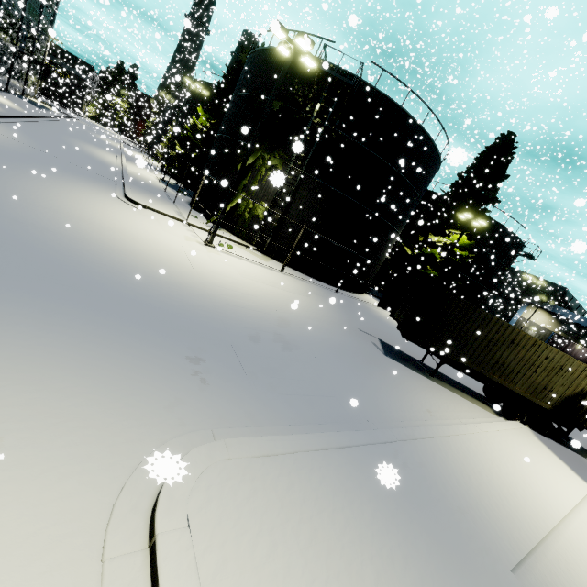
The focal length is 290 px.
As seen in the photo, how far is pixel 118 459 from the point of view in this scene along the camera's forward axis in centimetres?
368

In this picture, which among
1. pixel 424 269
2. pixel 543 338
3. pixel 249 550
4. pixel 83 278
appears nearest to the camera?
pixel 249 550

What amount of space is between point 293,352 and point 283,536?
5.50 meters

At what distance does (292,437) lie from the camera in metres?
5.09

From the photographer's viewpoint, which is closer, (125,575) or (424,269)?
(125,575)

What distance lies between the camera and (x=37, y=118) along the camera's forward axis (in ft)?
92.5

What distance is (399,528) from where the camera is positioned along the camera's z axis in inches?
176

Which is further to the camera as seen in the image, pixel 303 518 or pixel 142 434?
pixel 142 434

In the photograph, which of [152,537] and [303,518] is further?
[303,518]

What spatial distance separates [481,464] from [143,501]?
8142 millimetres

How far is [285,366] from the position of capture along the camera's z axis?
7.90 m

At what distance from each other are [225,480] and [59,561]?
169cm

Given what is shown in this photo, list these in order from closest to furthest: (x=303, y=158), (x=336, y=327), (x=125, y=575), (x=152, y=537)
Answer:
(x=125, y=575)
(x=152, y=537)
(x=336, y=327)
(x=303, y=158)

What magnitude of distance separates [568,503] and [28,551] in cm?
1168

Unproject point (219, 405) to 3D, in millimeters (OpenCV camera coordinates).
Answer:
(-1350, 2055, 5367)

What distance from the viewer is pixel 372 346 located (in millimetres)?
13562

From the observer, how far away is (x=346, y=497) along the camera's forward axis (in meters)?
4.51

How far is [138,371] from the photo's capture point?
5195 mm

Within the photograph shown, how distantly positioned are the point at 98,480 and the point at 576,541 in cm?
1008

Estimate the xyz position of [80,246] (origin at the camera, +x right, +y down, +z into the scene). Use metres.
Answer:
(-6.18, -1.37, 8.50)

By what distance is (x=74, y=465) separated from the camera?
3379mm

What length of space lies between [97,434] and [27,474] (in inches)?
30.7

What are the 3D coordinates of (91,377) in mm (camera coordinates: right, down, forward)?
(-3168, 1315, 4598)
